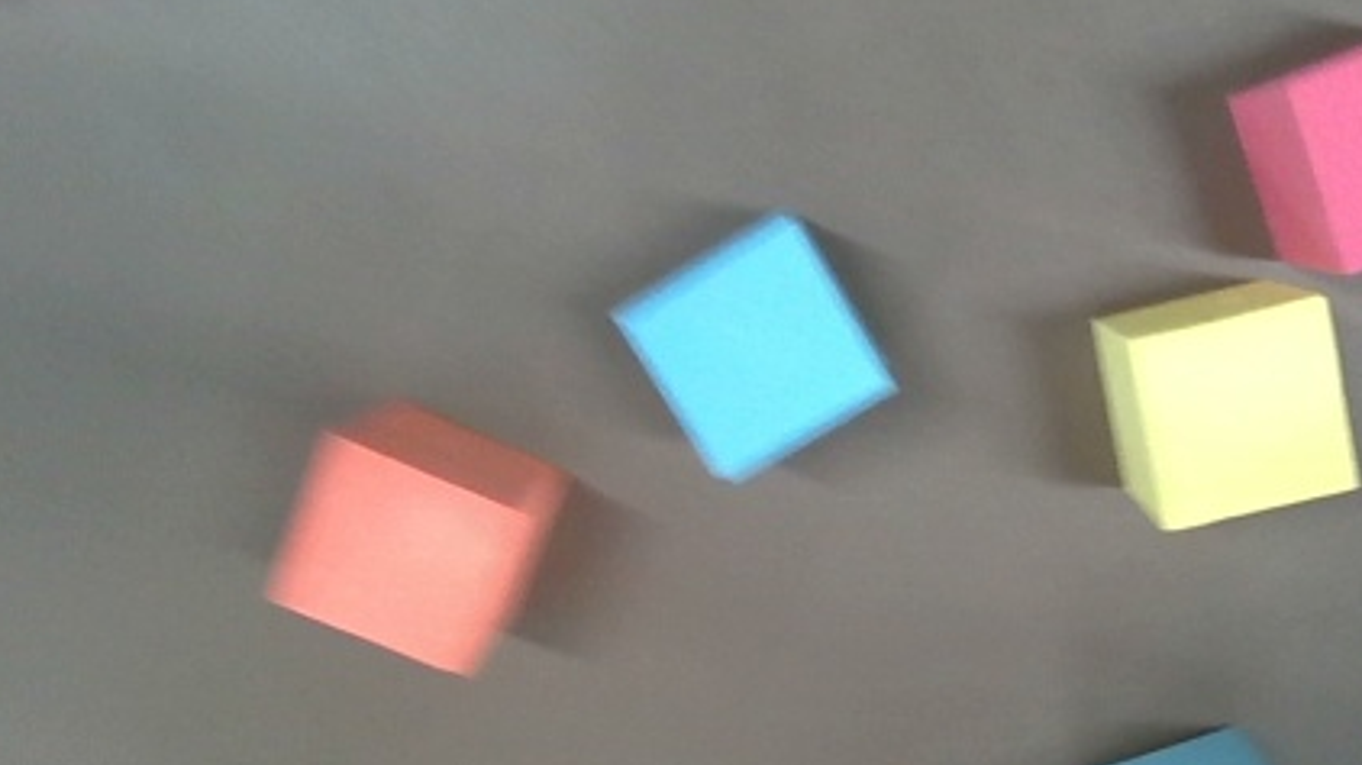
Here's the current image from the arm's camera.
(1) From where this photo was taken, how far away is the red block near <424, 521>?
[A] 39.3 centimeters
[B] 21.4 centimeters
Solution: [A]
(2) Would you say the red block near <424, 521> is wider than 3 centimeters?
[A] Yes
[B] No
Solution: [A]
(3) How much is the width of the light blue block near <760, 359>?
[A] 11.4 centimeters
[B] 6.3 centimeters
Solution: [B]
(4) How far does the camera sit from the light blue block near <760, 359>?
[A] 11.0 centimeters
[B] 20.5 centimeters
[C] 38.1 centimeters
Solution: [C]
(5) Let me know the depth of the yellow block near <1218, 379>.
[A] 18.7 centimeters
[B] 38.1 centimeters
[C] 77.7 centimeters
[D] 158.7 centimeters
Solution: [B]
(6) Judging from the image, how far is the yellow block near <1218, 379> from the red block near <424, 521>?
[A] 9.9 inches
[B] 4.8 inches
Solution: [A]
